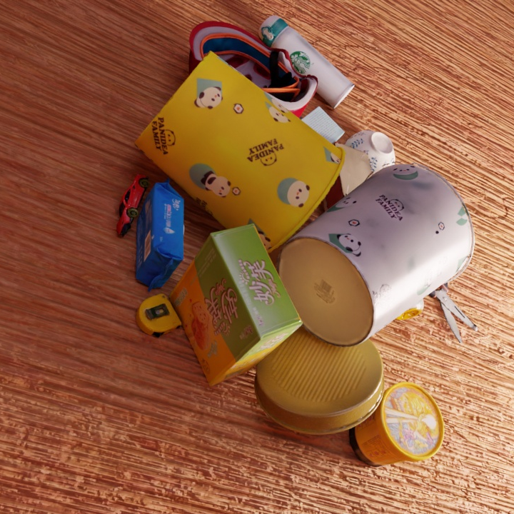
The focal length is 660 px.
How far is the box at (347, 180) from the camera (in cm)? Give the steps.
Edge pixels: (343, 144), (328, 209)
True size across the line of sight ≈ 12.5 cm
Size in pixels = sqrt((343 - 328)^2 + (209 - 144)^2) = 67 px
Depth = focal length * true size / size in pixels = 660 * 12.5 / 67 = 123.1 cm
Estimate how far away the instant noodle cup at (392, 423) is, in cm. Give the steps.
Edge pixels: (350, 430), (444, 430)
True size across the line of sight ≈ 14.8 cm
Size in pixels = 444 - 350 = 94 px
Depth = focal length * true size / size in pixels = 660 * 14.8 / 94 = 103.9 cm
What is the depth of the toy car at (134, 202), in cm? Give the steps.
Edge pixels: (142, 174), (119, 236)
True size across the line of sight ≈ 10.0 cm
Size in pixels = sqrt((142 - 119)^2 + (236 - 174)^2) = 66 px
Depth = focal length * true size / size in pixels = 660 * 10.0 / 66 = 100.0 cm
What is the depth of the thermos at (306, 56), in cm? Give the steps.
Edge pixels: (264, 20), (345, 97)
True size across the line of sight ≈ 23.5 cm
Size in pixels = sqrt((345 - 264)^2 + (97 - 20)^2) = 112 px
Depth = focal length * true size / size in pixels = 660 * 23.5 / 112 = 138.5 cm
